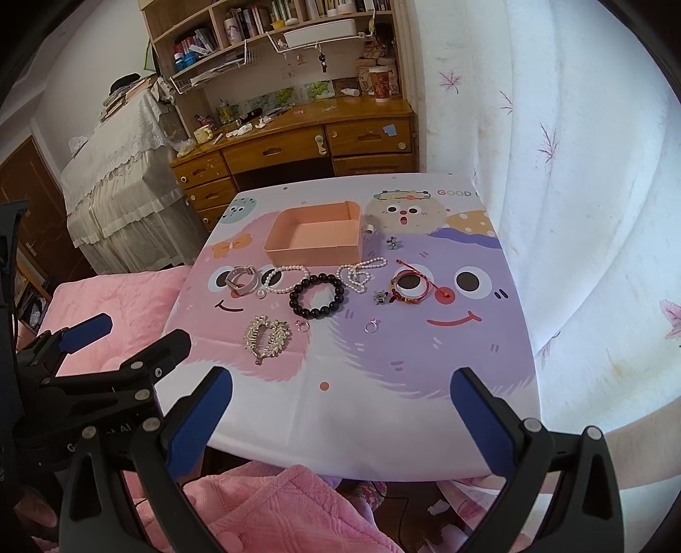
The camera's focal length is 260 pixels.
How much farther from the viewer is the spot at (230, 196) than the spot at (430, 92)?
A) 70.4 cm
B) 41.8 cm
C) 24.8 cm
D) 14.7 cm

A

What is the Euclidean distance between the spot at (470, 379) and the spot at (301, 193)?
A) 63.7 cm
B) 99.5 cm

A

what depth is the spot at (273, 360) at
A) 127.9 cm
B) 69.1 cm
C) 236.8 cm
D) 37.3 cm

D

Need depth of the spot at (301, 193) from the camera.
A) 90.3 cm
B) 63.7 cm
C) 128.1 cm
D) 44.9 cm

B

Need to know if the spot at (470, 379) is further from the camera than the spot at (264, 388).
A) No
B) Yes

A

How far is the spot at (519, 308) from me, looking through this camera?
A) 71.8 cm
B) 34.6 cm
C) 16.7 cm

B

